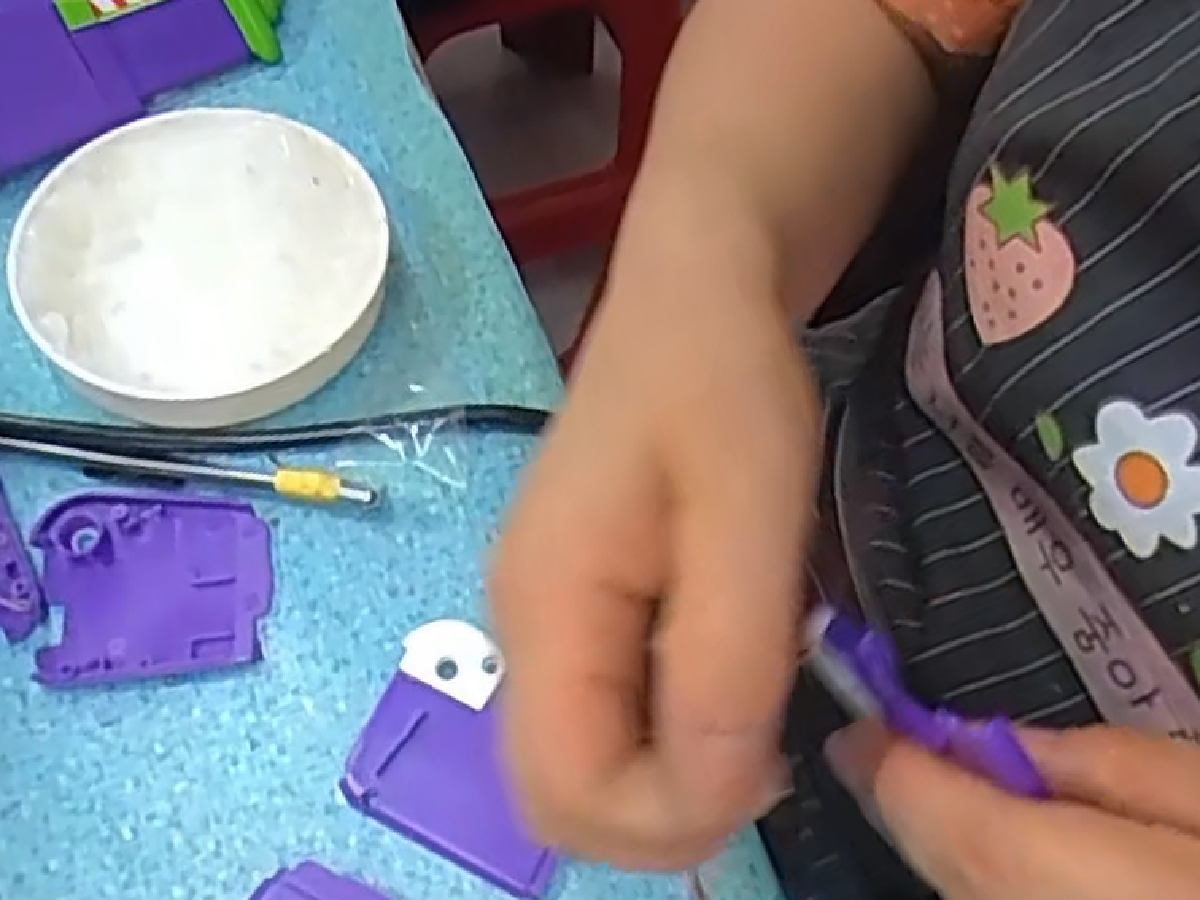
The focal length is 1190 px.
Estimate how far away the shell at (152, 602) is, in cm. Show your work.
Endpoints: (42, 589), (274, 589)
True size ≈ 6.2 cm
Size in the image = 274 - 42 = 232 px
Depth = focal length · true size / size in the image = 1190 · 6.2 / 232 = 31.8 cm
